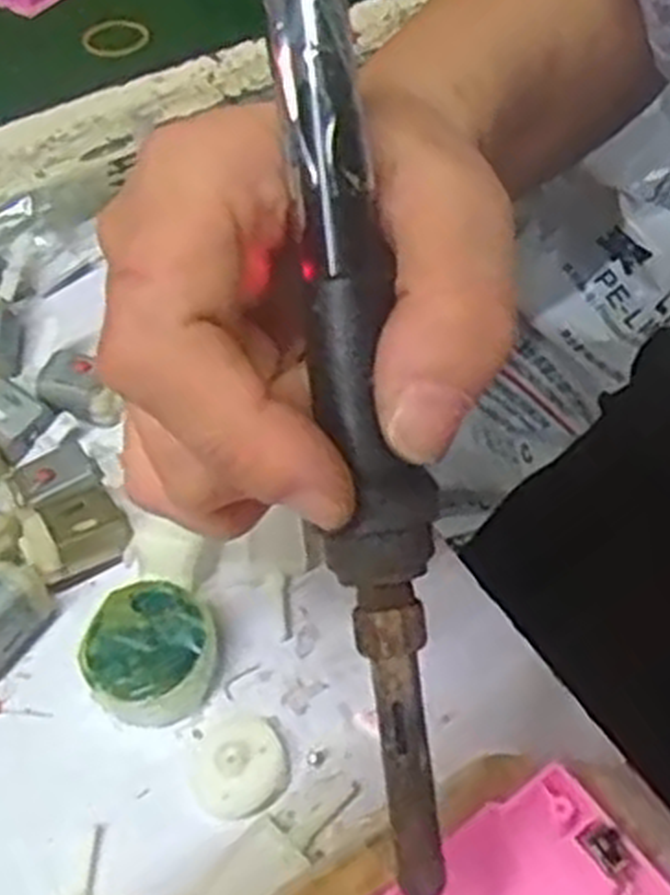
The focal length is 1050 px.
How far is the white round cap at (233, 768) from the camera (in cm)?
25.6
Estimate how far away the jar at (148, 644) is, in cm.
27.1
